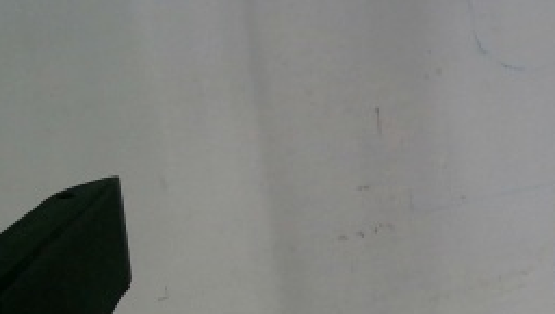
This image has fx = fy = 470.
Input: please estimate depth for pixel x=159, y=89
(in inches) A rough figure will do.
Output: ~10 inches
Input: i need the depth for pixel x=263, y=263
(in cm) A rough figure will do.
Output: ~27 centimetres
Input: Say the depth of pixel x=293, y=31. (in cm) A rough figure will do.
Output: ~26 centimetres
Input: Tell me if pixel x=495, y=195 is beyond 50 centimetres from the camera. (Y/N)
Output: N
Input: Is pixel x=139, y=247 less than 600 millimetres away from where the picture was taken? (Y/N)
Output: Y
